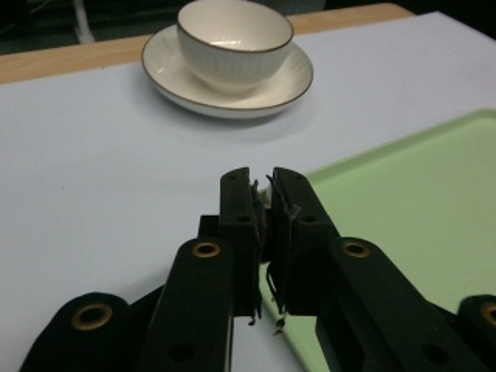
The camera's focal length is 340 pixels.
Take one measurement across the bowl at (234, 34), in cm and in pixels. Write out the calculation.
Real size ≈ 9.9 cm
Edge pixels: (180, 46), (289, 46)
Size in pixels = 289 − 180 = 109 px
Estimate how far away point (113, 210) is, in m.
0.251
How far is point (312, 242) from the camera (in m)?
0.079
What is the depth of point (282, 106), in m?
0.317
